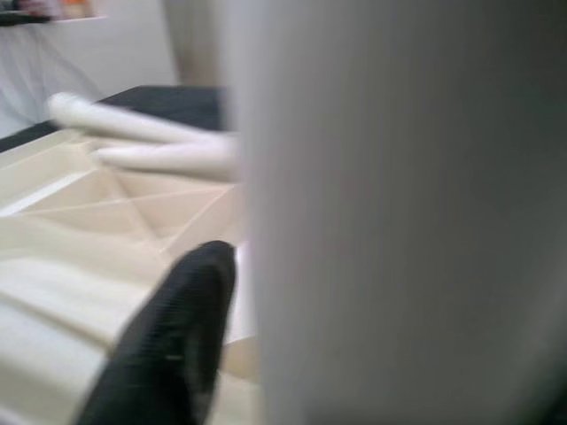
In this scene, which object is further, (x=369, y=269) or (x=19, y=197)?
(x=19, y=197)

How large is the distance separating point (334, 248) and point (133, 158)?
14.98 inches

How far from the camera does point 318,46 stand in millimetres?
64

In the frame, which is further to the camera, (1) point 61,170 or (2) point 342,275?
(1) point 61,170

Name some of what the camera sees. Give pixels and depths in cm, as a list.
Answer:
- leg (399,213): 5.7 cm

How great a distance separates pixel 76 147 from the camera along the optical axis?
1.420 ft

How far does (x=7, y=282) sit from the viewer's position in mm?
260

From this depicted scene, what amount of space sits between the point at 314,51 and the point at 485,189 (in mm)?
40

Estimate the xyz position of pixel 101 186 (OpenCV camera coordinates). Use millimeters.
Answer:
(-191, -22, 370)

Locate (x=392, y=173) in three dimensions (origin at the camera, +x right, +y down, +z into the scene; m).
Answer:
(0.017, -0.005, 0.056)

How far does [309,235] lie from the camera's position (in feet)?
0.230

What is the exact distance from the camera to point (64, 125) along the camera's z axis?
477 mm

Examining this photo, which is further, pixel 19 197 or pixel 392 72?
pixel 19 197

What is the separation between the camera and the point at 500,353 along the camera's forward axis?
0.198ft

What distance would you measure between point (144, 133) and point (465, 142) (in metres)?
0.422

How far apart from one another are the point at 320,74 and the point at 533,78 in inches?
1.35

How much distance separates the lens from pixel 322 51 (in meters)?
0.060

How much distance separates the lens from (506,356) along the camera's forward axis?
0.060 metres
